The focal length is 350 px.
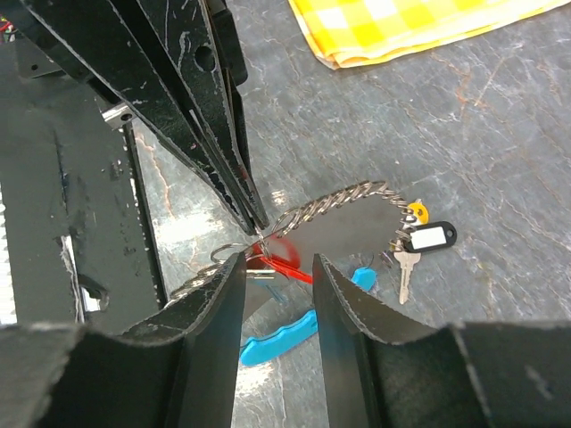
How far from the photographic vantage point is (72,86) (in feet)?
1.073

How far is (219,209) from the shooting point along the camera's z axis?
0.298m

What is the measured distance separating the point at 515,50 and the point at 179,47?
13.30 inches

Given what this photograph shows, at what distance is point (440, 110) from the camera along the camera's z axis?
31.2cm

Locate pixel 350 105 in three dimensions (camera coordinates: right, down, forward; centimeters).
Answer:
(6.0, -9.9, 31.6)

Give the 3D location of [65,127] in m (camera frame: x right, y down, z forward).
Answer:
(-0.201, -0.081, 0.317)

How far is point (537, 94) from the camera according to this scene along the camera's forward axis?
1.028 ft

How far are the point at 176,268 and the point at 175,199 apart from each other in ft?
0.196

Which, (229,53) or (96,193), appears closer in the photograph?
(229,53)

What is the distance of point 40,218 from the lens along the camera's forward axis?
29.7 cm

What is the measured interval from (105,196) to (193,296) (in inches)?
9.59

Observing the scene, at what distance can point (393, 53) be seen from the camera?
32.1 centimetres

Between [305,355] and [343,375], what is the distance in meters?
0.203

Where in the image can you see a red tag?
(287, 260)

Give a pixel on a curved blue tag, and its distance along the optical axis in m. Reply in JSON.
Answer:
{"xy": [281, 337], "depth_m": 0.252}

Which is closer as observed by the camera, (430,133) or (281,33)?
(430,133)

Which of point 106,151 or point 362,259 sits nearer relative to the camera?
point 362,259

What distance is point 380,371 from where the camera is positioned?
0.168 ft

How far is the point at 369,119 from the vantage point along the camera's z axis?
0.312 metres
